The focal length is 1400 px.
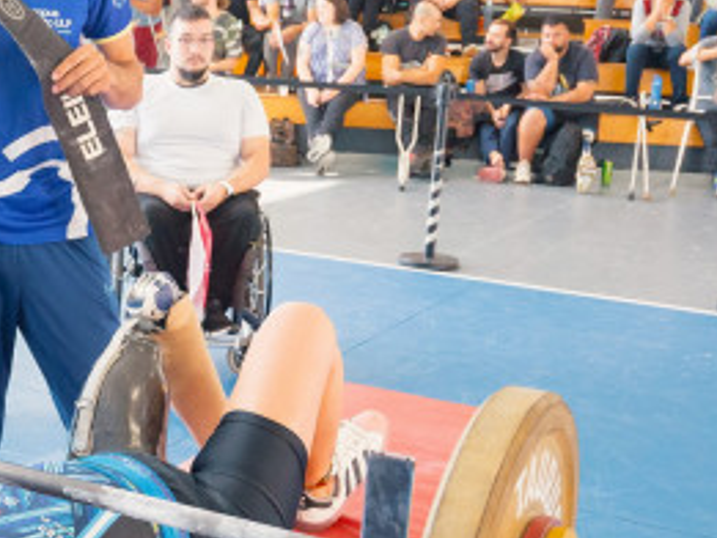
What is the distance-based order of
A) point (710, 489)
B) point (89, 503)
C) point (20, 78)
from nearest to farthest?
point (89, 503), point (20, 78), point (710, 489)

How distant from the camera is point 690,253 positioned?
24.9ft

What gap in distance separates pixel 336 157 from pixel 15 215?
831 centimetres

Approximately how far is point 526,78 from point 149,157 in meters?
5.79

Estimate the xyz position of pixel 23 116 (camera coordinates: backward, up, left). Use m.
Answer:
(-2.36, 0.26, 0.57)

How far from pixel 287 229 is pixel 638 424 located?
3281mm

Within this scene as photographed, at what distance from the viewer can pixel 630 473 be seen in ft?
13.5

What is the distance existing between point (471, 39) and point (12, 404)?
8.00 metres

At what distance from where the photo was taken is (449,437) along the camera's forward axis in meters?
3.04

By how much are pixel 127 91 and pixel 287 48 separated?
27.7 ft

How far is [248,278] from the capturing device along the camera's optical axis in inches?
189

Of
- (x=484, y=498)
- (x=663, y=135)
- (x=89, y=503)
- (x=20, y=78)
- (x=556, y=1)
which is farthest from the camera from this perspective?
(x=556, y=1)

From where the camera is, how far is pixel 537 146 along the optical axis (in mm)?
10222

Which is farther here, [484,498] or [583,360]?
[583,360]

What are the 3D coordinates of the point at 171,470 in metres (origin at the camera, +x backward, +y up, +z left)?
(-2.01, -0.29, 0.27)

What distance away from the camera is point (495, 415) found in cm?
142

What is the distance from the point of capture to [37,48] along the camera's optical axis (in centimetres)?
220

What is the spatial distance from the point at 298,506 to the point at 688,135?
8614 mm

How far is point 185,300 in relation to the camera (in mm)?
2467

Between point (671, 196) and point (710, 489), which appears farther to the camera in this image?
point (671, 196)

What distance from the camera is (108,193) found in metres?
2.33

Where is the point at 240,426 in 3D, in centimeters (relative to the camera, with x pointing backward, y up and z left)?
(-220, -25, 19)

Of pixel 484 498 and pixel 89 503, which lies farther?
pixel 89 503
